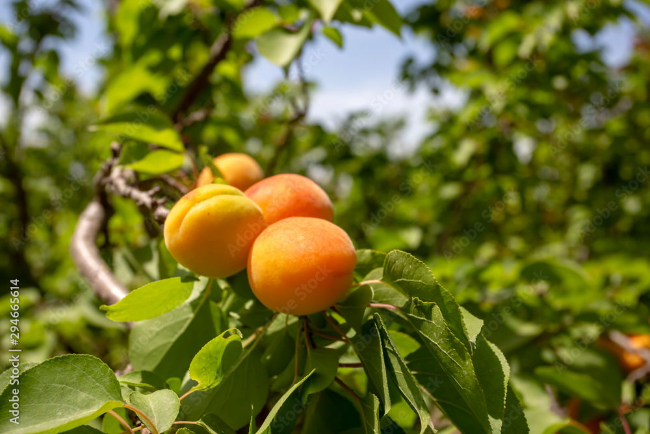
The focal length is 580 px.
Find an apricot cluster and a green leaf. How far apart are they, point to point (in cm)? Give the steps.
Apricot cluster: pixel (264, 235), depth ≈ 26.3 cm
Green leaf: pixel (424, 289), depth ≈ 24.2 cm
Gap across the image ≈ 7.3 cm
Depth gap = 26.3 − 24.2 = 2.1 cm
Distance = √(gap across the image² + depth gap²) = √(7.3² + 2.1²) = 7.6 cm
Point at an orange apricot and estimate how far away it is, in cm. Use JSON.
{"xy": [301, 265], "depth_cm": 25.1}
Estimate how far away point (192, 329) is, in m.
0.299
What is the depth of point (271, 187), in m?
0.290
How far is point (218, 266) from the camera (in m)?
0.269
